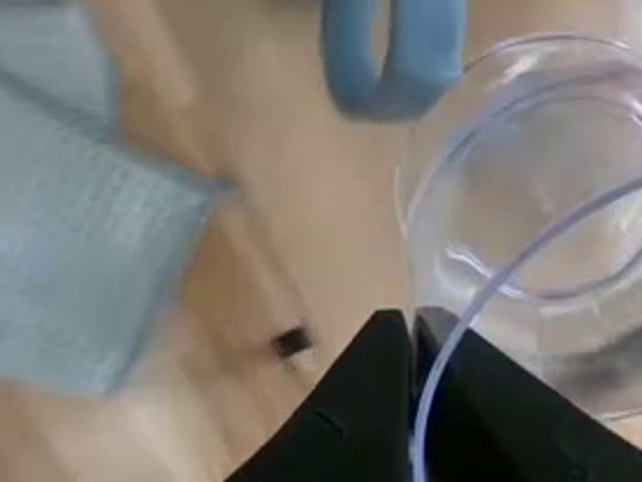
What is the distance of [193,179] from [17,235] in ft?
0.25

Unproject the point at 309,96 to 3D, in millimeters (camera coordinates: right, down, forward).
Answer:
(-5, -69, 354)

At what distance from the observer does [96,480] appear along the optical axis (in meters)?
0.34

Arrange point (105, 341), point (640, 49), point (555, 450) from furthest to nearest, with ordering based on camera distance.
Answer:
point (640, 49) > point (105, 341) > point (555, 450)

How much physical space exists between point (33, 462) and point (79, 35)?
0.18 meters

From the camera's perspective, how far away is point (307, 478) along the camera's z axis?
0.06m

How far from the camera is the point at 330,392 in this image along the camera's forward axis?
0.255ft

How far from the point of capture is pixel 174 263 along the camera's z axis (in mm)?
338

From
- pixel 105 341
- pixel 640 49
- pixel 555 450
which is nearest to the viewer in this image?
pixel 555 450

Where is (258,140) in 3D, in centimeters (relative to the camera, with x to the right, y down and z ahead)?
(-2.9, -4.7, 34.9)

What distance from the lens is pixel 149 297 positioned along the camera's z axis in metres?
0.33

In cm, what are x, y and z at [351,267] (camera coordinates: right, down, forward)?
(1.5, 1.3, 36.2)

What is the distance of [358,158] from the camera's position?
14.17 inches

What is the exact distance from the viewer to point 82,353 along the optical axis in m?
0.32

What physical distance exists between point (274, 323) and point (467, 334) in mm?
264

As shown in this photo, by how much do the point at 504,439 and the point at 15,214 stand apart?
0.947 ft

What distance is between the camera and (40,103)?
12.67 inches

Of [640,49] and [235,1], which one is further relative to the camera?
[640,49]

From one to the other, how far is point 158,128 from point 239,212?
0.172 feet

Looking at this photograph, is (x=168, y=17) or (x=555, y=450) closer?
(x=555, y=450)

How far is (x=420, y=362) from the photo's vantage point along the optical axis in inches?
3.54

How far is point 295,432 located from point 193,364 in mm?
286

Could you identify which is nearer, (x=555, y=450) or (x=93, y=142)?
(x=555, y=450)
